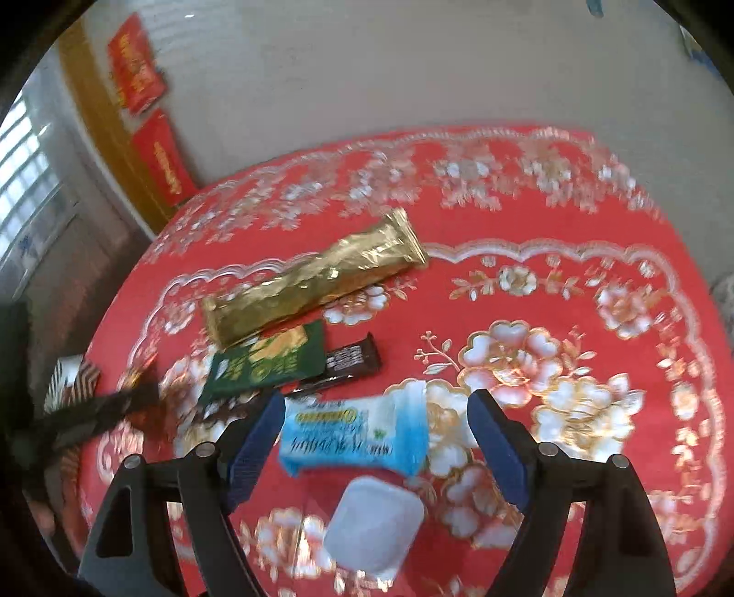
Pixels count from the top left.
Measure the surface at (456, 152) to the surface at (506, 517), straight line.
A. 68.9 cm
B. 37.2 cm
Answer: B
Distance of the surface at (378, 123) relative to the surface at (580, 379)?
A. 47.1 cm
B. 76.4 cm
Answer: A
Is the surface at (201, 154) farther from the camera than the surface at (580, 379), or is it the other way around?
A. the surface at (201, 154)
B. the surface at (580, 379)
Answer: A
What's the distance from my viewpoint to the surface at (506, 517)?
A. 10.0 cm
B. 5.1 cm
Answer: A
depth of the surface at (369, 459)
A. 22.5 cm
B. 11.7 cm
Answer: B
